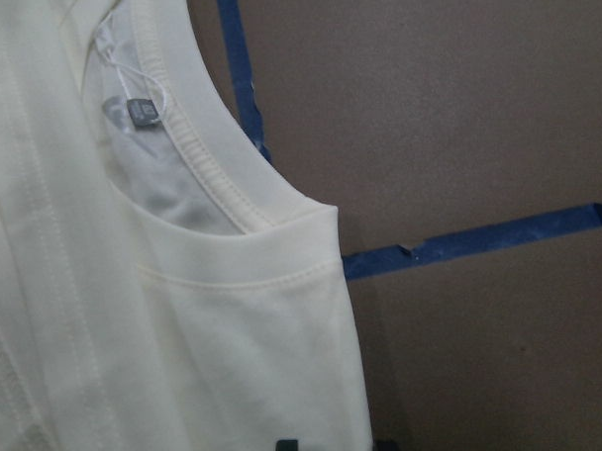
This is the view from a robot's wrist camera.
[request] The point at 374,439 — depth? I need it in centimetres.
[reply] 15.8
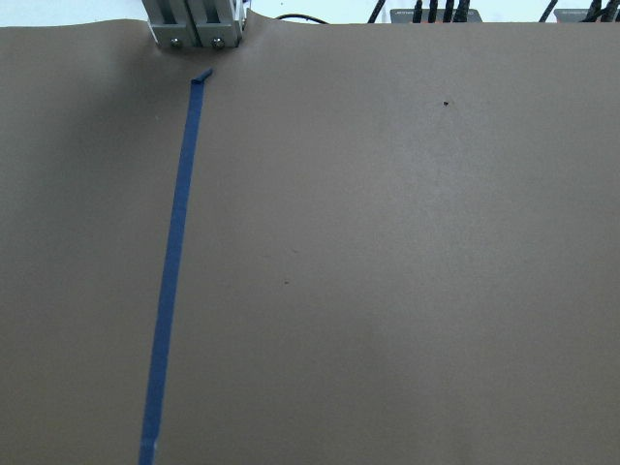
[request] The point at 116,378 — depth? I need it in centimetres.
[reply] 26.2
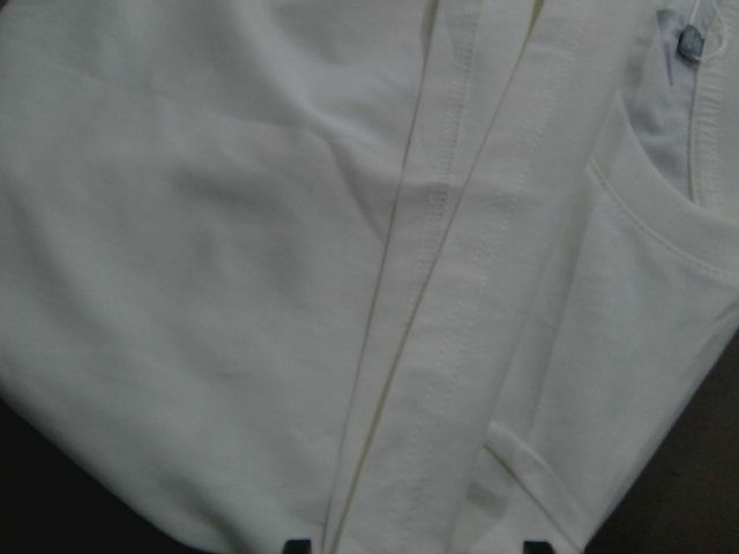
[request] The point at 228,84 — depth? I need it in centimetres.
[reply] 22.8
